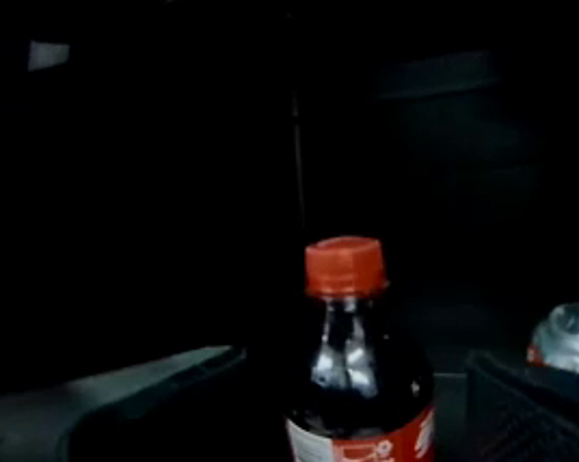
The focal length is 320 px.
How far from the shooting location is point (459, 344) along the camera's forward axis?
11.86 inches

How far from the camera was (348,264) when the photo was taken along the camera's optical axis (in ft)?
0.351

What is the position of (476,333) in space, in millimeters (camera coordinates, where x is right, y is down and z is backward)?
(183, 108, -289)

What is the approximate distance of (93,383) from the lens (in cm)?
6.3

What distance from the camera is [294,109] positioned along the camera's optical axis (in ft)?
1.170

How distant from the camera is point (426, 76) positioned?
0.912 ft

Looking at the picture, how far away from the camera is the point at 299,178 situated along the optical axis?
36.9cm

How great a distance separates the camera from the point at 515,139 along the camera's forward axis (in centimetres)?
24.3

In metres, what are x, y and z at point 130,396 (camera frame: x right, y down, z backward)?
(-0.031, 0.032, -0.060)

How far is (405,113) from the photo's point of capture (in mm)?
296

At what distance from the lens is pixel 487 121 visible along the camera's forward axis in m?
0.255

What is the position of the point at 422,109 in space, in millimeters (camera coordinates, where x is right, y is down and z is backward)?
(128, -120, -286)
